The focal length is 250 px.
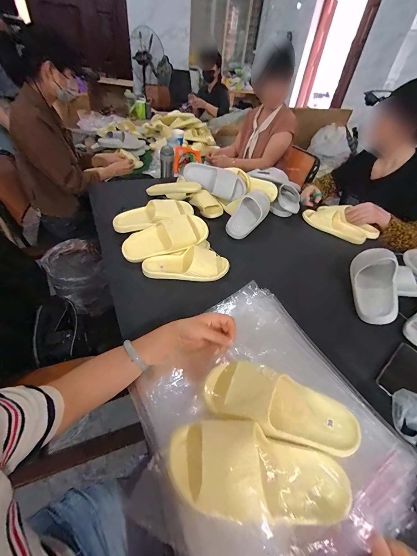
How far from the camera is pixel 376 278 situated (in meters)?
0.668

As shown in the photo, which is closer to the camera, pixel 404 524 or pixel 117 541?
pixel 404 524

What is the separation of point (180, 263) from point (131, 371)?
1.069ft

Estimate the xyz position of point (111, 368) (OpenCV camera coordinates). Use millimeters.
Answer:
(-169, 157, 430)

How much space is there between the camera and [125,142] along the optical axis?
1610 millimetres

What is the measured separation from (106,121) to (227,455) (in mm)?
2678

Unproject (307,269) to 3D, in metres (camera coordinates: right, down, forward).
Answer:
(0.301, -0.024, 0.754)

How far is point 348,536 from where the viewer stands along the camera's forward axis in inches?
12.68

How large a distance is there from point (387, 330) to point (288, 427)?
403 mm

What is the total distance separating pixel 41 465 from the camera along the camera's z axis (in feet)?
3.191

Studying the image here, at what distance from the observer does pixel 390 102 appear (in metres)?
0.986

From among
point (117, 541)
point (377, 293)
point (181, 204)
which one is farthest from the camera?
point (181, 204)

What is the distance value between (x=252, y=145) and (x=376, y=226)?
1057mm

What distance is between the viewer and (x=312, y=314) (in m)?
0.684

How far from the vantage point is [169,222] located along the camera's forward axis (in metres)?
0.716

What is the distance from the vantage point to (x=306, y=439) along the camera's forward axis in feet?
1.229

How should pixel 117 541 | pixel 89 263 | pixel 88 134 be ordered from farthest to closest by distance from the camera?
pixel 88 134 > pixel 89 263 > pixel 117 541

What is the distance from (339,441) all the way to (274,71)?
1886 mm

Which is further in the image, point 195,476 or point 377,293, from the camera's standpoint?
point 377,293

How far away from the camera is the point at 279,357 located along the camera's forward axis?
0.499m

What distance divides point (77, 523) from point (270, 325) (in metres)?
0.502

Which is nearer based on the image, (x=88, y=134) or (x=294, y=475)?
(x=294, y=475)

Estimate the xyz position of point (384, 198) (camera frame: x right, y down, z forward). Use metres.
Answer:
(0.777, -0.352, 1.095)
